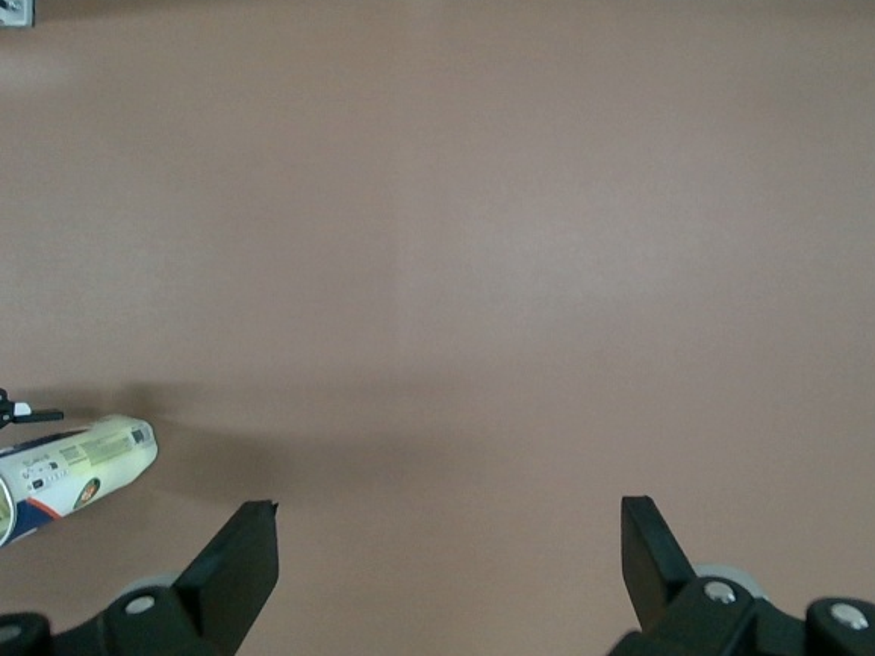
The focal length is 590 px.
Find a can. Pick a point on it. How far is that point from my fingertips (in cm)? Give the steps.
Where the fingertips would meet: pixel (449, 508), depth ~ 16.4 cm
Can: pixel (52, 474), depth ~ 50.4 cm
Ahead = object depth - fingertip depth = 50.4 - 16.4 = 34.0 cm
Right of the fingertips ~ -36.8 cm
Down from the fingertips ~ 9.7 cm
Straight-line distance = sqrt(ahead**2 + right**2 + down**2) = sqrt(34.0**2 + (-36.8)**2 + 9.7**2) = 51.0 cm
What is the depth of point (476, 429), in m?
0.644
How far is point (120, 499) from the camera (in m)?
0.639
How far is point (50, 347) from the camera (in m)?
0.641
